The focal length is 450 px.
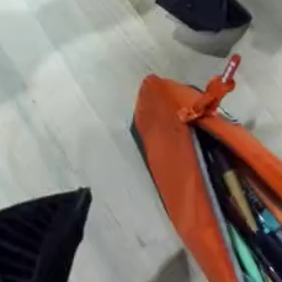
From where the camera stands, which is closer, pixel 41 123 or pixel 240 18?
pixel 240 18

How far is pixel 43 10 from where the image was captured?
1.638 feet

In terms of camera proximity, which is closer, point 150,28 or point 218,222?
point 218,222

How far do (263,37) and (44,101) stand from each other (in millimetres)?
228

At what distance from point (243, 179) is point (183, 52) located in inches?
6.02

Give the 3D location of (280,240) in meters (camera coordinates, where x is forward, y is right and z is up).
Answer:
(0.359, 0.114, -0.082)

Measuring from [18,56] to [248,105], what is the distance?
0.246 m

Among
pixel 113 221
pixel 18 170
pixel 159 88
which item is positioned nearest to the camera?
pixel 159 88

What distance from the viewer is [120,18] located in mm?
478

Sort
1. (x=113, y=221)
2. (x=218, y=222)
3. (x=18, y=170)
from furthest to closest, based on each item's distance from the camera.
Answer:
(x=18, y=170) > (x=113, y=221) > (x=218, y=222)

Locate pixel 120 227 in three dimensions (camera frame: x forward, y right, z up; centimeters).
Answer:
(41.7, -1.9, -8.0)

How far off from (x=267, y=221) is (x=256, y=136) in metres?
0.086

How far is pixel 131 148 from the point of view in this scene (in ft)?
1.430

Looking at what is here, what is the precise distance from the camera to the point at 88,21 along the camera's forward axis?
484mm

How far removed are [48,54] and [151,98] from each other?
0.168 meters

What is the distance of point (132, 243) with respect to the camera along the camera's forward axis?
1.346 ft

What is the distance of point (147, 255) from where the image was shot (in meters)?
0.404

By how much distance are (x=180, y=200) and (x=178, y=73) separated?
143 mm

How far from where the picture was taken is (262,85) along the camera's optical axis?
424mm

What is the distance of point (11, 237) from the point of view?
149mm

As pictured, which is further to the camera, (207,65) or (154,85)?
(207,65)

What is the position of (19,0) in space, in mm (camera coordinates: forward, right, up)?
(509, -131, 152)

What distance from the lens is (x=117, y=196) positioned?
42.5cm
